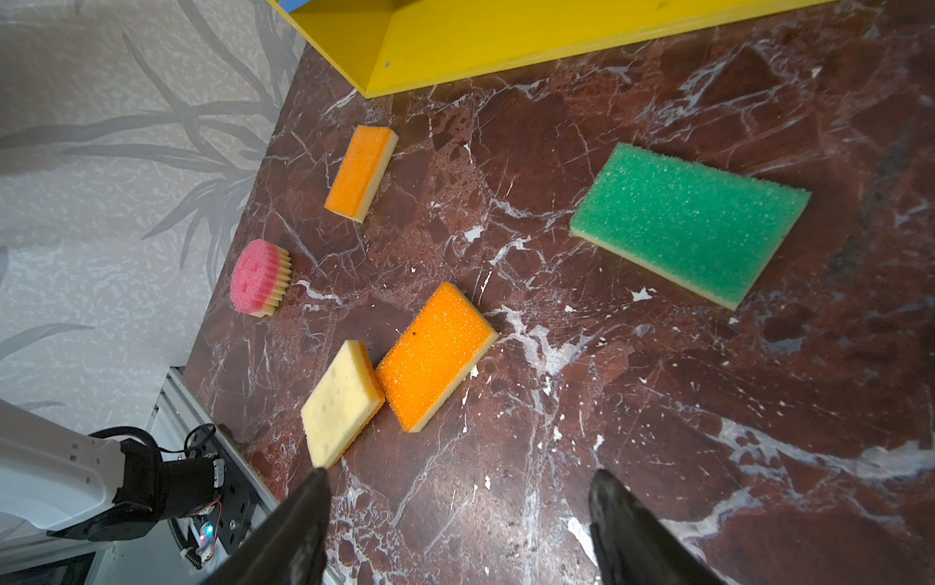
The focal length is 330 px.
Could you estimate how far the orange sponge at (449, 336) is from the camera (mm)? Just the number.
289
What left-right shift would put the TCP in line with the orange sponge at (449, 336) (mm)?
8 left
How far in front of the end effector tip, along its axis, is the green sponge at (689, 220) (mm)? Just the number.
146
Is the green sponge at (689, 220) leftwards compared to the claw? Reply YES or NO.
NO.
